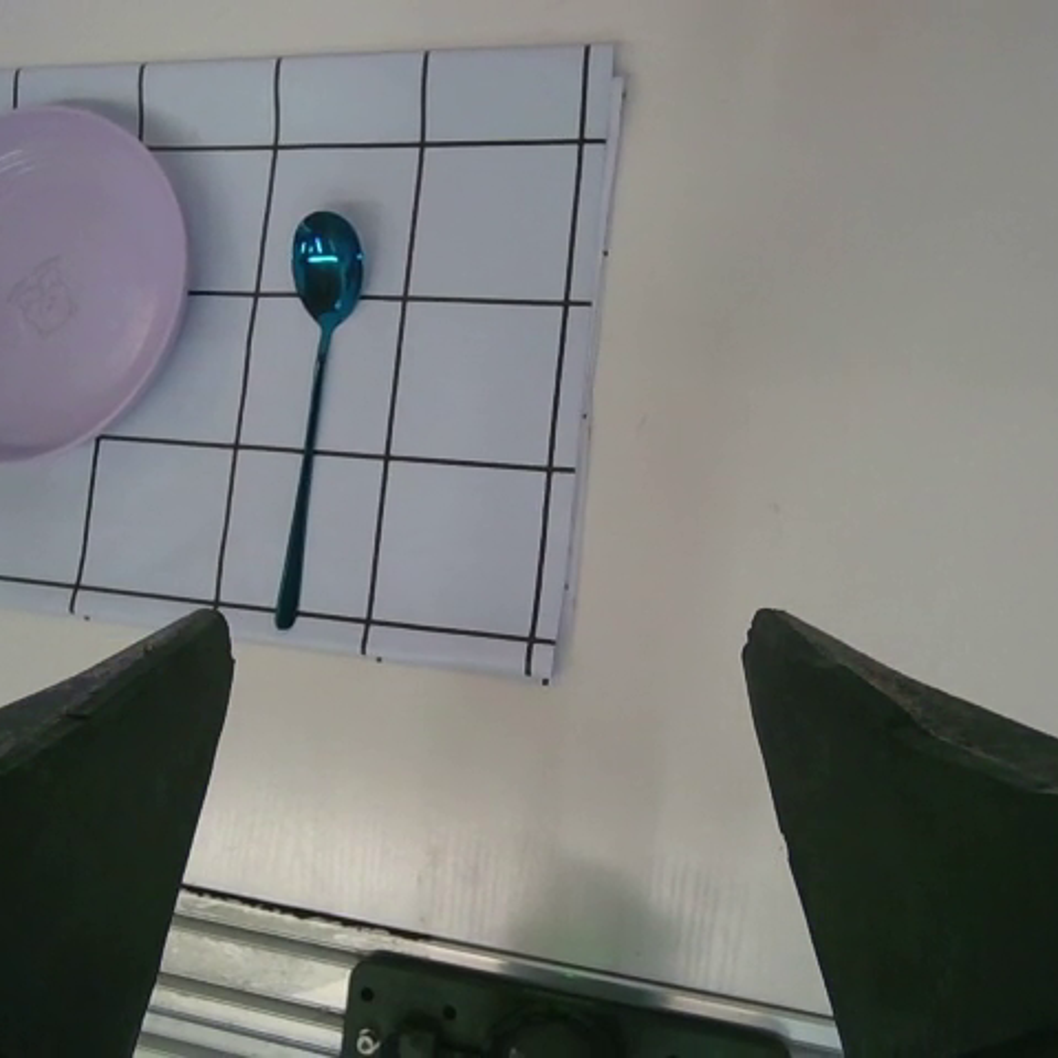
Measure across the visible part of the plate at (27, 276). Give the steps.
Physical span ≈ 19.3 cm
Edge pixels: (26, 109), (26, 457)
Span in the image = 457 − 109 = 348 px
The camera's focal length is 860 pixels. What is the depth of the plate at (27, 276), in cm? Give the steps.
Distance from the camera = focal length × physical span ÷ span in the image = 860 × 19.3 ÷ 348 = 47.7 cm
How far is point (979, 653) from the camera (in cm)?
36.8
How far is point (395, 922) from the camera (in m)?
0.409
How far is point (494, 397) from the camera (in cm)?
42.3
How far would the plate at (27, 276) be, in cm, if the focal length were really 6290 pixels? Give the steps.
Distance from the camera = focal length × physical span ÷ span in the image = 6290 × 19.3 ÷ 348 = 348.8 cm
